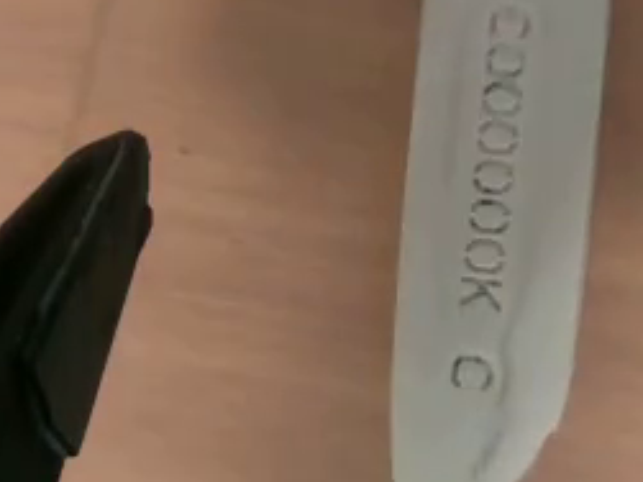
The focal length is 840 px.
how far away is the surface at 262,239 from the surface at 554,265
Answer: About 70 mm
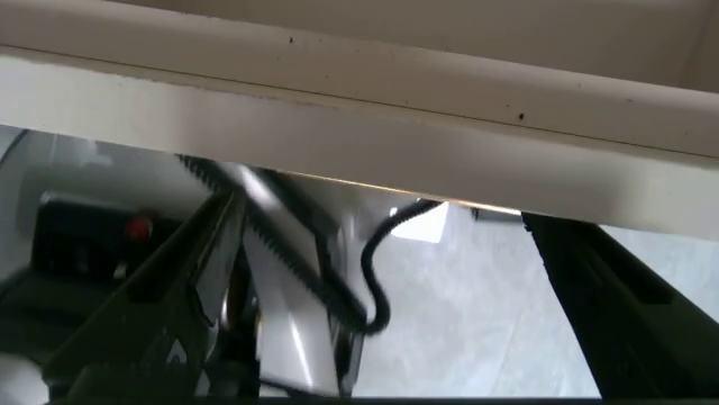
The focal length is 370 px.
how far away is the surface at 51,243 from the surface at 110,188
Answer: About 97 mm
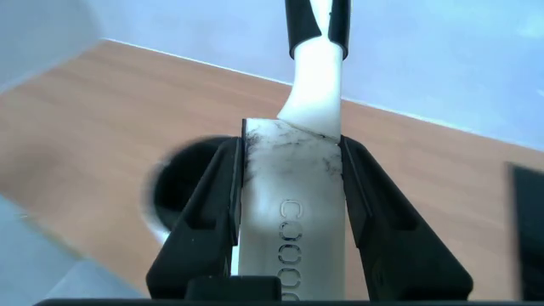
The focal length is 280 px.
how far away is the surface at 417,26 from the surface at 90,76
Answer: About 983 mm
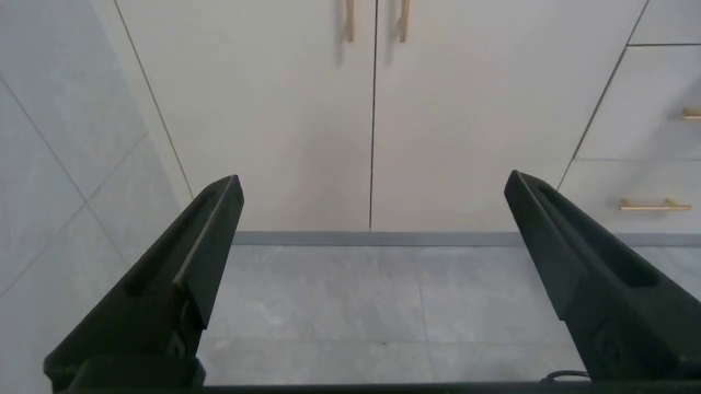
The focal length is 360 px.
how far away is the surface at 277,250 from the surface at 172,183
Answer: About 357 mm
